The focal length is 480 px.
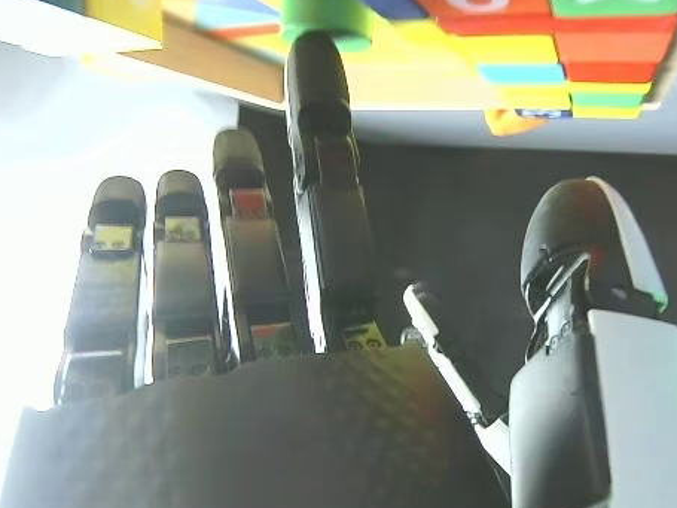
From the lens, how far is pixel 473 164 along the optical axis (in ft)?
2.81

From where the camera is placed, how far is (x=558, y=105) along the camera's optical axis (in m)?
0.23

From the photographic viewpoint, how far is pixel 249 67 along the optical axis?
1.061ft

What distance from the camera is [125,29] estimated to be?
17.1 centimetres

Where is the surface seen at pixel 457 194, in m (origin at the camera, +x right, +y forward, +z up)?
(0.214, 0.859, 0.106)

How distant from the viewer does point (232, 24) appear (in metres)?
0.26

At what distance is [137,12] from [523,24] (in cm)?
12.7

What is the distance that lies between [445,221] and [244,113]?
419 millimetres

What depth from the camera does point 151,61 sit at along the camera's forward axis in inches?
10.05

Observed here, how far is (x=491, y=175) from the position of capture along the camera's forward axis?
2.786 ft

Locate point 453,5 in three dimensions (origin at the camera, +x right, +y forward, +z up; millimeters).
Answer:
(28, 121, 61)

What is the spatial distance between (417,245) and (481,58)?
27.98 inches

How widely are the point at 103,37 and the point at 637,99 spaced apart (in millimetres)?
213

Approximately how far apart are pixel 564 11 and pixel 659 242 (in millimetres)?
896

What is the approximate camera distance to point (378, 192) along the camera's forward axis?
0.88 meters

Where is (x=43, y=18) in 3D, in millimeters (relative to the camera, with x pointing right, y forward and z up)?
(-93, 160, 74)

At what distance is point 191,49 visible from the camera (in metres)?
0.28
